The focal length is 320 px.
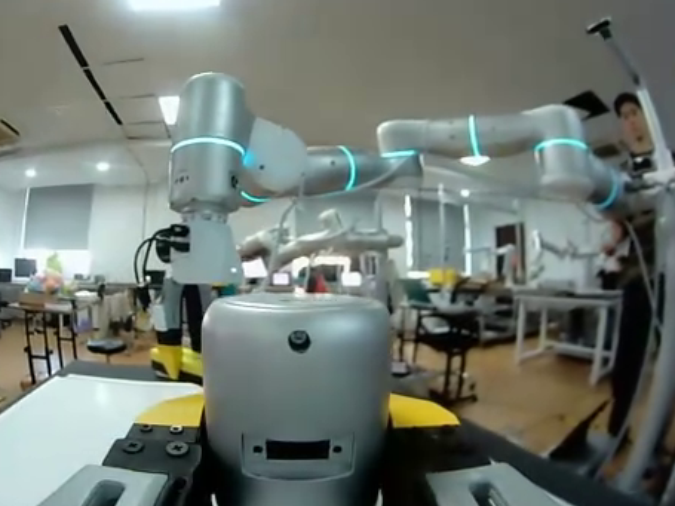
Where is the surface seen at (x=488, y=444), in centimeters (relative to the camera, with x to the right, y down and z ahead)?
(19.5, 23.1, 30.3)

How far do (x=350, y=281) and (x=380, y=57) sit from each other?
3673 mm

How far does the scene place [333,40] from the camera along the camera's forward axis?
1976 mm

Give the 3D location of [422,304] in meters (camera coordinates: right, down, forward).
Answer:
(0.661, 0.397, 2.361)

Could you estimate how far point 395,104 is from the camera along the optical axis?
9.672 ft

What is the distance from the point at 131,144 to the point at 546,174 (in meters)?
4.11

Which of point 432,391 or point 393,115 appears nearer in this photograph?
point 432,391

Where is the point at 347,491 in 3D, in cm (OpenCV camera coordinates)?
(0.5, 6.3, 6.5)

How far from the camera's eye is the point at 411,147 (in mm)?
677

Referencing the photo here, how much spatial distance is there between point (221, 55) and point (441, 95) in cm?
203.3

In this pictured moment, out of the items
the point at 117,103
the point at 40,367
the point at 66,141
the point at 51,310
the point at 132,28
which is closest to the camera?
the point at 51,310

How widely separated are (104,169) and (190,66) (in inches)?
107.77

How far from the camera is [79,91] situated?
1877 millimetres

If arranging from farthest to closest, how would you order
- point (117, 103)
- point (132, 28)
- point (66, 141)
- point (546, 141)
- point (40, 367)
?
point (66, 141) → point (117, 103) → point (40, 367) → point (132, 28) → point (546, 141)

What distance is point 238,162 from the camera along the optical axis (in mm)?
374

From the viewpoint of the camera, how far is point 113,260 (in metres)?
3.92

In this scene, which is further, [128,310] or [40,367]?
[128,310]

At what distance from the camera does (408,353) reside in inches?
124.52

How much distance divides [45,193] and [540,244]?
288.85 inches

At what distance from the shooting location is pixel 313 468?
2.56 inches

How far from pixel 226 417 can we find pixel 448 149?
697mm

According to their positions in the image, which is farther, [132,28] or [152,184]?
[152,184]

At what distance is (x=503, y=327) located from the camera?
417.5 cm
